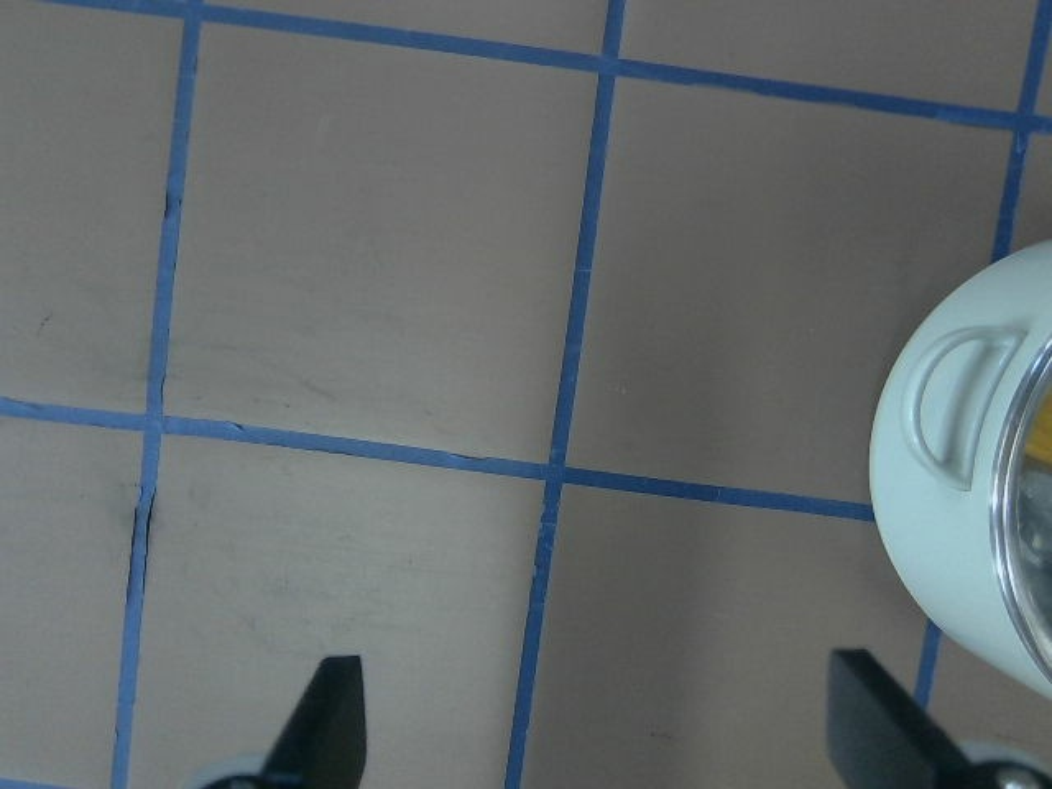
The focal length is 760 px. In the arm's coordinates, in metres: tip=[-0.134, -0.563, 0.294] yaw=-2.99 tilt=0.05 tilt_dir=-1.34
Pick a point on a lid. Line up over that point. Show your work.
Lid: pixel (1016, 456)
Spot straight below the gripper: (553, 465)
Offset right in the image ≈ 0.197 m
Offset up in the image ≈ 0.020 m
Image right, in the arm's axes = (cos(yaw), sin(yaw)) = (cos(-2.99), sin(-2.99)) = (-0.989, -0.151)
Image up, in the arm's axes = (-sin(yaw), cos(yaw)) = (0.151, -0.989)
Move = offset right × image right + offset up × image up = 0.197 × (-0.989, -0.151) + 0.020 × (0.151, -0.989) = (-0.192, -0.050) m
Goal = tip + move = (-0.134, -0.563) + (-0.192, -0.050) = (-0.326, -0.613) m
Length of the move = √((-0.192)² + (-0.050)²) = 0.198 m
Lined up before the move (within 0.02 m)? 0.198 ≥ 0.02, so no
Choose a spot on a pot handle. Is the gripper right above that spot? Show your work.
Pot handle: pixel (998, 337)
Spot straight below the gripper: (553, 465)
Offset right in the image ≈ 0.198 m
Offset up in the image ≈ 0.072 m
Image right, in the arm's axes = (cos(yaw), sin(yaw)) = (cos(-2.99), sin(-2.99)) = (-0.989, -0.151)
Image up, in the arm's axes = (-sin(yaw), cos(yaw)) = (0.151, -0.989)
Move = offset right × image right + offset up × image up = 0.198 × (-0.989, -0.151) + 0.072 × (0.151, -0.989) = (-0.185, -0.101) m
Goal = tip + move = (-0.134, -0.563) + (-0.185, -0.101) = (-0.319, -0.664) m
Length of the move = √((-0.185)² + (-0.101)²) = 0.211 m
Lined up (within 0.02 m)? 0.211 ≥ 0.02, so no
